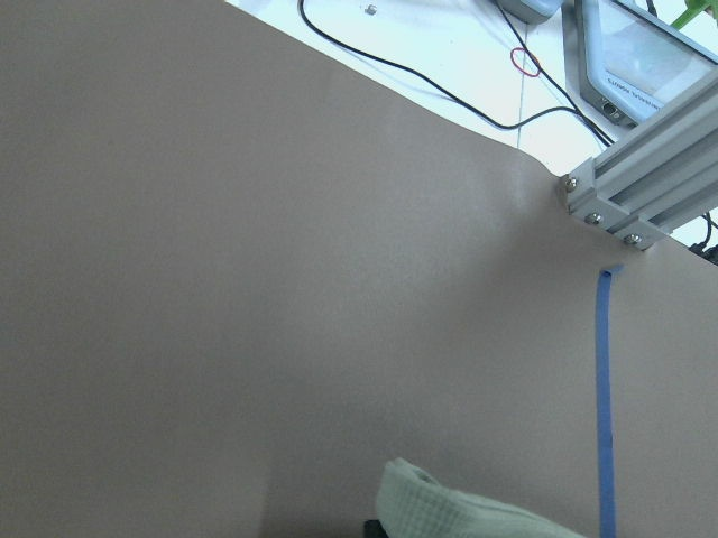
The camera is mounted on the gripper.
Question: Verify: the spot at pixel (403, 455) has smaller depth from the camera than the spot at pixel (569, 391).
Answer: yes

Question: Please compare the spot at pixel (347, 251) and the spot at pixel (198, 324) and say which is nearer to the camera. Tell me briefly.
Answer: That's the spot at pixel (198, 324).

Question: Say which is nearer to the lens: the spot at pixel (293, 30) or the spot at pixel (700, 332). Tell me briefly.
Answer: The spot at pixel (700, 332).

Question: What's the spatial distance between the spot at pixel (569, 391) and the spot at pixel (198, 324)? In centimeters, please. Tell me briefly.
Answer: I'd say 19.1 centimeters.

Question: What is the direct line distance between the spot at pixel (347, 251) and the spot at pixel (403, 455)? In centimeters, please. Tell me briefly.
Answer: Roughly 9.6 centimeters.

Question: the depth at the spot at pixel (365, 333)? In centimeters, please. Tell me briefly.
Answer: 23.7 centimeters from the camera.

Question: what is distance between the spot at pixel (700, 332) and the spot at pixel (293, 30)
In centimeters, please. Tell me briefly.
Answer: About 39.2 centimeters, straight-line.

